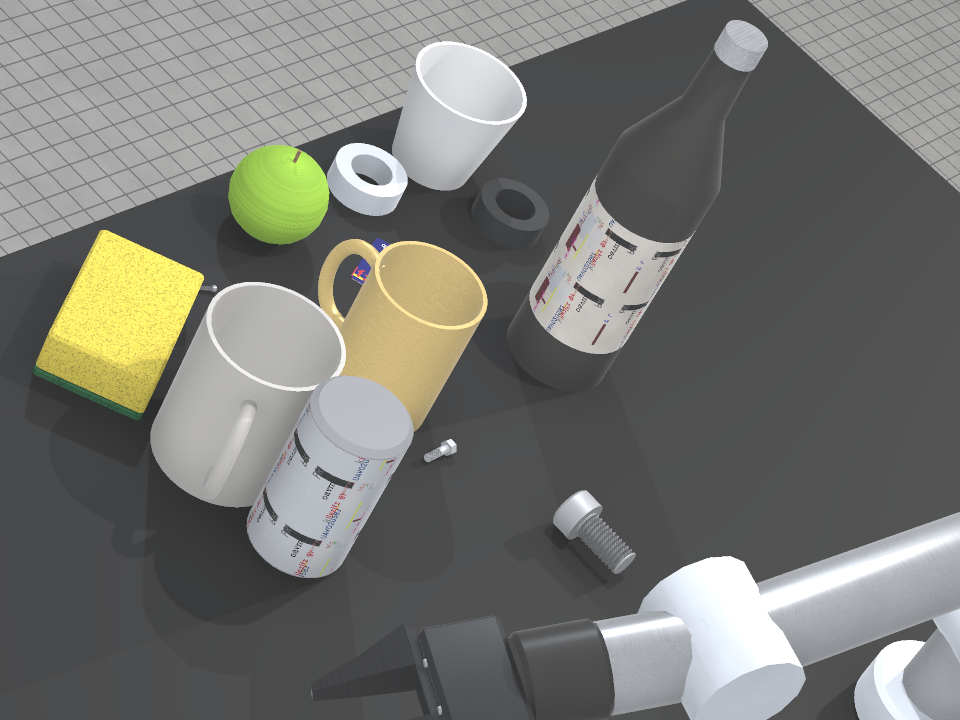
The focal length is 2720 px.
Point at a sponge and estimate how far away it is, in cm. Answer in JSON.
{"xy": [118, 325], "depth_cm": 171.0}
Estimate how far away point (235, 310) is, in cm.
168.9
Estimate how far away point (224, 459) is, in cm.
161.7
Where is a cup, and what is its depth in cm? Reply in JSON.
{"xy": [455, 113], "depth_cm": 193.4}
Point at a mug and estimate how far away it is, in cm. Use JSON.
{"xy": [397, 334], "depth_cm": 173.1}
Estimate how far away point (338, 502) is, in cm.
162.6
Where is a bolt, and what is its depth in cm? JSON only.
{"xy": [442, 450], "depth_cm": 179.7}
